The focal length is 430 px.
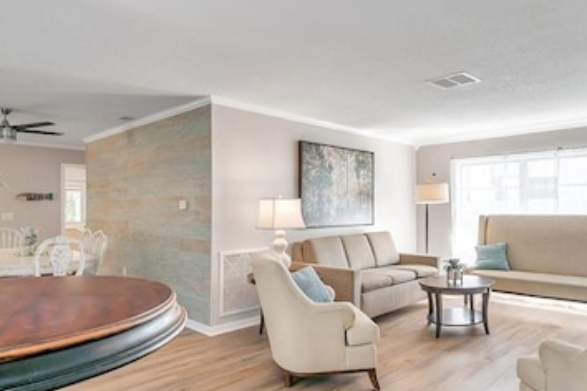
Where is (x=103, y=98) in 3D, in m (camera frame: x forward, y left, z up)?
(4.34, 1.92, 0.98)

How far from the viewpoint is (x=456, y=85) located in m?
3.93

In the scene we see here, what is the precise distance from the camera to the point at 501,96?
14.3ft

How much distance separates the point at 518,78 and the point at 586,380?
2714 mm

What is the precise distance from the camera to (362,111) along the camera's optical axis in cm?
498

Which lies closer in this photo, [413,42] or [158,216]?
[413,42]

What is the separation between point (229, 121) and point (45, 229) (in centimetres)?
451

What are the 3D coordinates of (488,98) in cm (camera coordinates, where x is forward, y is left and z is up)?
(441, -196, 98)

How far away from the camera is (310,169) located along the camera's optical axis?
5238 mm

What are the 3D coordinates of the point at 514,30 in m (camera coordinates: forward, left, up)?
(2.76, -1.39, 1.04)

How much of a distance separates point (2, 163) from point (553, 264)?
786 centimetres

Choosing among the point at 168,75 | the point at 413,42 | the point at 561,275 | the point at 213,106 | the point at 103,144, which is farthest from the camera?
the point at 103,144

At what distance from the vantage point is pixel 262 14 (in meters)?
2.49

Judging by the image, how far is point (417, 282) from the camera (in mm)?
5075

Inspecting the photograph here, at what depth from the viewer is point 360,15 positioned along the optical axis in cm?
252

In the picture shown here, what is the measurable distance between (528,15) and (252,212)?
3.01 meters

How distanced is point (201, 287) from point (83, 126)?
301 cm

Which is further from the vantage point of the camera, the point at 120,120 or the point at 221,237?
the point at 120,120

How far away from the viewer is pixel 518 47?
9.97 feet

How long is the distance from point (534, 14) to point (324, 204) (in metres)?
3.28

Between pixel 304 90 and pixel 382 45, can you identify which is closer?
pixel 382 45

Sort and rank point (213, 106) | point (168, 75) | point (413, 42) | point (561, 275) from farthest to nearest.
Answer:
point (561, 275)
point (213, 106)
point (168, 75)
point (413, 42)

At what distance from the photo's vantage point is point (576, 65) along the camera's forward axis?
3438 mm
